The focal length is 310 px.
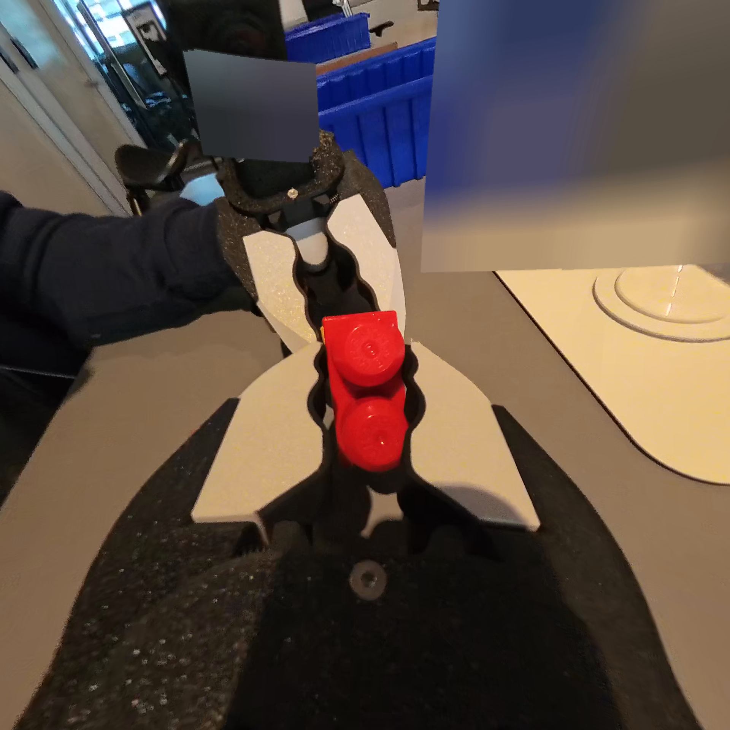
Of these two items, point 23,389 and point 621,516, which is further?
point 23,389

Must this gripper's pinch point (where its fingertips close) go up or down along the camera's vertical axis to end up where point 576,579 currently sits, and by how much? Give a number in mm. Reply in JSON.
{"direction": "down", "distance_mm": 46}

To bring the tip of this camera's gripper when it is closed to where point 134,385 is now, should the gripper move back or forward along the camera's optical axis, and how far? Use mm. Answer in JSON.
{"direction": "forward", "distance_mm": 129}

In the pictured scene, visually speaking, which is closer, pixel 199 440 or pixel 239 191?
pixel 199 440

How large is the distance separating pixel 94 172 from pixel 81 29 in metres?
1.825

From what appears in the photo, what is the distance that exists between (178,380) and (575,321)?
0.314 meters

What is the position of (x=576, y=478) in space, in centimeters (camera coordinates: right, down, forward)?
(10.8, 5.8, 15.6)

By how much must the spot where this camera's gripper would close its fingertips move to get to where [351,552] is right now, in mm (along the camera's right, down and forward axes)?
(-8, 104, 12)

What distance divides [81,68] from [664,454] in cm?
454.6

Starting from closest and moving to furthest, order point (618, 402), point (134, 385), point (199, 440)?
point (199, 440)
point (618, 402)
point (134, 385)

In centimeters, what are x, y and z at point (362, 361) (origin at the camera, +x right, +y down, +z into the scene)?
(-0.1, -0.1, 10.8)

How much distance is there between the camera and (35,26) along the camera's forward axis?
2.338 metres

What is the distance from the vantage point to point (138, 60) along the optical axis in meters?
3.485

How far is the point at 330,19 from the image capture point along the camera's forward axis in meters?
1.794

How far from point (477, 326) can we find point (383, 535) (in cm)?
15.9

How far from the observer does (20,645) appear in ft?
0.529

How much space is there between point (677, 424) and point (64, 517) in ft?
1.219

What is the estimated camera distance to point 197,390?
25.3 cm

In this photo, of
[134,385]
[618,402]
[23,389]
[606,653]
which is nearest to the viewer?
[606,653]

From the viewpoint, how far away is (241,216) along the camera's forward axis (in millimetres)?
176

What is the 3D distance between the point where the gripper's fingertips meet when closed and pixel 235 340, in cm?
18.4

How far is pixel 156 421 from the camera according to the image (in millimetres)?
241

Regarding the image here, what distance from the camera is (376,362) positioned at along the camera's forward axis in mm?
108

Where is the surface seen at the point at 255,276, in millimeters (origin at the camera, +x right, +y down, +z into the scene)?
(-60, -48, 166)

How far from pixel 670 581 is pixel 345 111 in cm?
44.9

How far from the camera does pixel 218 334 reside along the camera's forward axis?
294 millimetres
